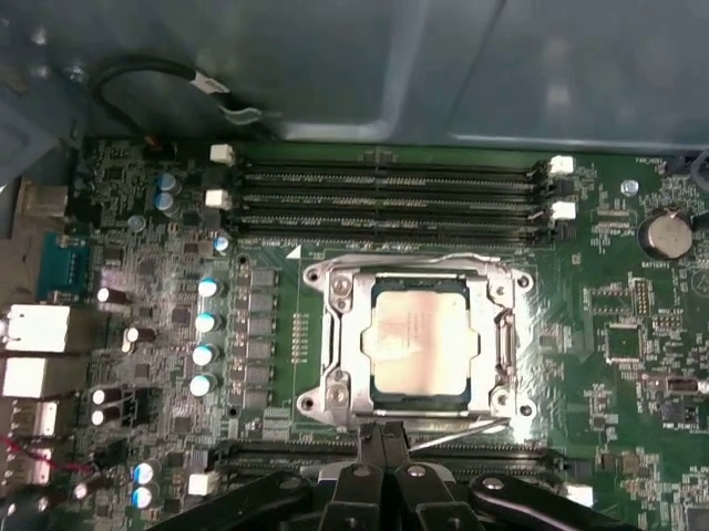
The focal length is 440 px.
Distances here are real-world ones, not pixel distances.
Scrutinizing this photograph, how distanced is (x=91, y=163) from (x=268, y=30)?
118mm

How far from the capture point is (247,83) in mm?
167

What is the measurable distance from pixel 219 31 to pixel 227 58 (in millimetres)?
14

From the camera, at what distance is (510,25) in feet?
0.421

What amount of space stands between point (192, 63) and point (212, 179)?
46 millimetres

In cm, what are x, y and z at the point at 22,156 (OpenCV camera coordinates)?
(-11.2, -3.9, 14.7)

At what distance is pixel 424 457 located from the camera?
7.20 inches

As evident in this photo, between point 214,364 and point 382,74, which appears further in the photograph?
point 214,364

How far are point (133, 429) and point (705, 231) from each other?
0.892ft

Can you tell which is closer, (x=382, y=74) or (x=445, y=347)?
(x=382, y=74)

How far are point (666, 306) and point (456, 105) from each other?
0.132 metres

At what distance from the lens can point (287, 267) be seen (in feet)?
0.646

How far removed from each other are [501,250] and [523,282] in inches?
0.69

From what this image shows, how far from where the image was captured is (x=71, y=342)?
6.58 inches

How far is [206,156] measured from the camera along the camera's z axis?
0.204 m

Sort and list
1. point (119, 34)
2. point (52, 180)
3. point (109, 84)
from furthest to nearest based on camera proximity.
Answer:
1. point (52, 180)
2. point (109, 84)
3. point (119, 34)

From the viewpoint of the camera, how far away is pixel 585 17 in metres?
0.124

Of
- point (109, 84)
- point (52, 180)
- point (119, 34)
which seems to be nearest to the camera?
point (119, 34)

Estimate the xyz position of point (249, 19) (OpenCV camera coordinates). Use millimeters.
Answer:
(-31, -77, 133)

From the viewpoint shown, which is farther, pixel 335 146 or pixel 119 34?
pixel 335 146

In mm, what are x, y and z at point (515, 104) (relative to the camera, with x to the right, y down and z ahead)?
(64, -65, 171)

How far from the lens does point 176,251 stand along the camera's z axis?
197mm

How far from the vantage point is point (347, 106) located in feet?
0.600
